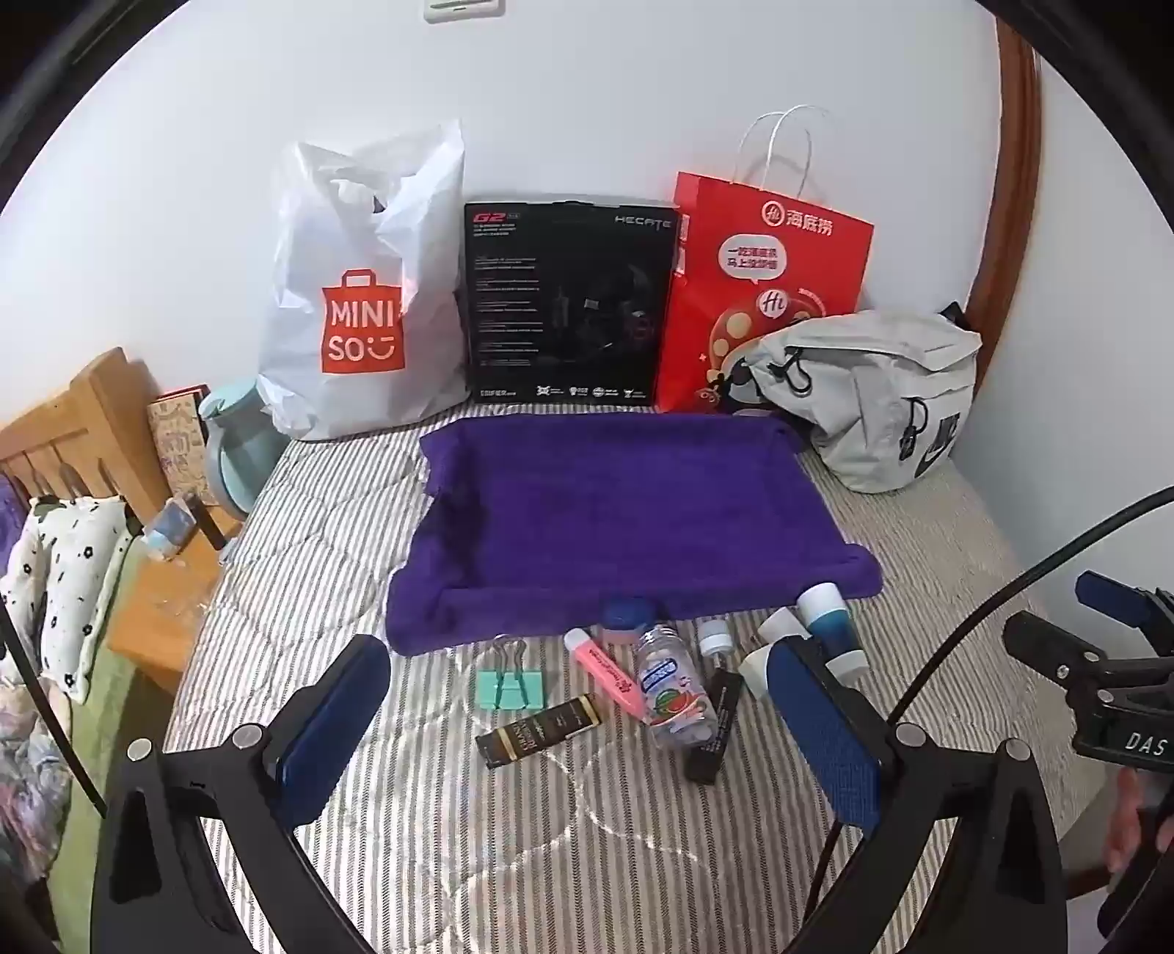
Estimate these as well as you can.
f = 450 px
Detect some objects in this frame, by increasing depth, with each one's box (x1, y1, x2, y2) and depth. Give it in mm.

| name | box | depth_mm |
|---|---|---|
| clear plastic bottle | [635, 625, 718, 747] | 231 |
| pink highlighter | [564, 628, 645, 721] | 277 |
| teal binder clip | [475, 637, 544, 711] | 278 |
| blue white bottle | [797, 583, 869, 686] | 295 |
| white backpack | [746, 310, 981, 493] | 353 |
| white plastic bag | [258, 123, 467, 440] | 361 |
| purple towel | [386, 413, 881, 655] | 379 |
| red paper bag | [655, 172, 873, 412] | 380 |
| black headphone box | [462, 200, 679, 406] | 430 |
| light blue kettle | [198, 379, 290, 520] | 442 |

